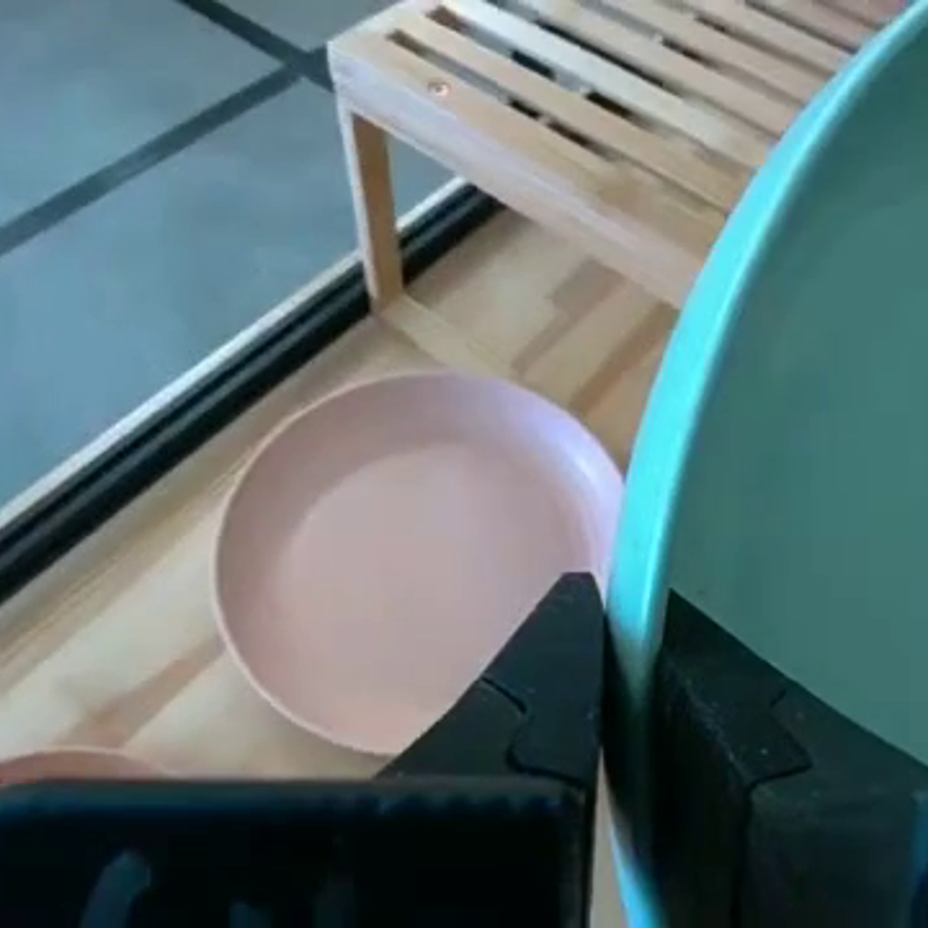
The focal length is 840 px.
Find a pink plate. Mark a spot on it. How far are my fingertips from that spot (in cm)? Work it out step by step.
Where the fingertips would meet: at (621, 617), depth ≈ 11.0 cm
Pink plate: at (426, 493), depth ≈ 42.8 cm
Ahead = object depth − fingertip depth = 42.8 − 11.0 = 31.8 cm
Right of the fingertips ≈ -7.0 cm
Down from the fingertips ≈ -0.8 cm
Straight-line distance = √(ahead² + right² + down²) = √(31.8² + (-7.0)² + (-0.8)²) = 32.6 cm
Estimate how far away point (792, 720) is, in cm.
6.8
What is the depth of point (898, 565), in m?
0.141
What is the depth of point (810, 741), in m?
0.064
